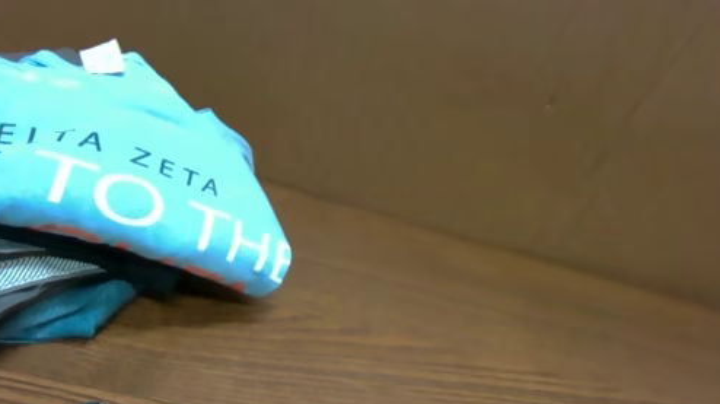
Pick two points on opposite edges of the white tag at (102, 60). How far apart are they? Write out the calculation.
Actual span ≈ 2.7 cm
Endpoints: (84, 66), (122, 54)
Span in the image = sqrt((122 - 84)^2 + (66 - 54)^2) = 40 px
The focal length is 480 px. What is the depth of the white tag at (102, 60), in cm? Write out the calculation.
Depth = focal length * actual span / span in the image = 480 * 2.7 / 40 = 32.4 cm
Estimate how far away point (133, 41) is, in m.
0.52
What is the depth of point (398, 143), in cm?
57.7
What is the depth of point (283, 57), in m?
0.52
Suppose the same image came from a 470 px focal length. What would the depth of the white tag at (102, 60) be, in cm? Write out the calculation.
Depth = focal length * actual span / span in the image = 470 * 2.7 / 40 = 31.7 cm
